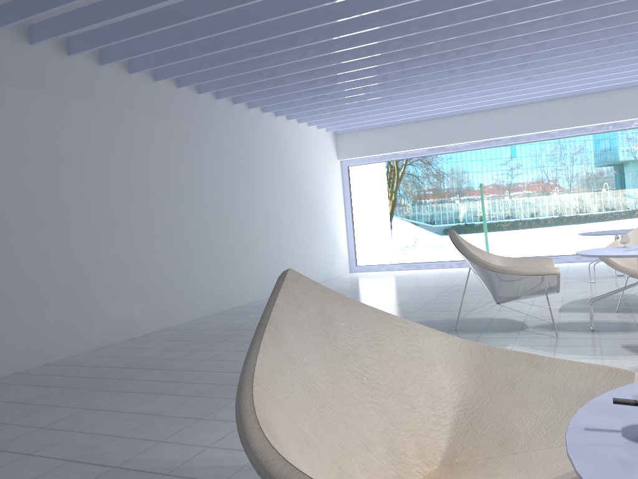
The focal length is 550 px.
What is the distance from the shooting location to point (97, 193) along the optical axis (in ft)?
15.7

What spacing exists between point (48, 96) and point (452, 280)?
17.0 feet

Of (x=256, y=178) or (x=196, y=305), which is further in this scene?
(x=256, y=178)

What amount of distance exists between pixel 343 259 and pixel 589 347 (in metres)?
6.43

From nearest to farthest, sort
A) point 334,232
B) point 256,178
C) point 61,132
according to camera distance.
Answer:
1. point 61,132
2. point 256,178
3. point 334,232

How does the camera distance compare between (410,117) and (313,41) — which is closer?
(313,41)

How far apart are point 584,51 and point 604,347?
12.3ft

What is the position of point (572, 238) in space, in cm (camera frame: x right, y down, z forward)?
(449, -2, 980)

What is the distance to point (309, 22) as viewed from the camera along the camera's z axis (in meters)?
4.41

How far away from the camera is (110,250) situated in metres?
4.87

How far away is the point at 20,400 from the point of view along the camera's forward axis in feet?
10.6

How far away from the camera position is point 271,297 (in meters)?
1.37

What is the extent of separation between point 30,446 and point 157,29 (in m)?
3.05

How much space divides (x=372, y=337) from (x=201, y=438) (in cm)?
126

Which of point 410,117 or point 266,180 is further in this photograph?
point 410,117

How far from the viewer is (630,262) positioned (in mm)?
4586

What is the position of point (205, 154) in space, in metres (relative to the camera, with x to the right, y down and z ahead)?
(-1.28, -0.95, 6.22)

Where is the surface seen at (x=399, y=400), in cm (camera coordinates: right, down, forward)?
(20, 41, 139)

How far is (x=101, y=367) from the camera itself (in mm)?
3933

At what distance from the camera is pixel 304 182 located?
8.47 m

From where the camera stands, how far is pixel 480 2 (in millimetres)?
4204

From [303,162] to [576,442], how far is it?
7853 mm

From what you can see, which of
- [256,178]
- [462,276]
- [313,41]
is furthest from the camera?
[462,276]
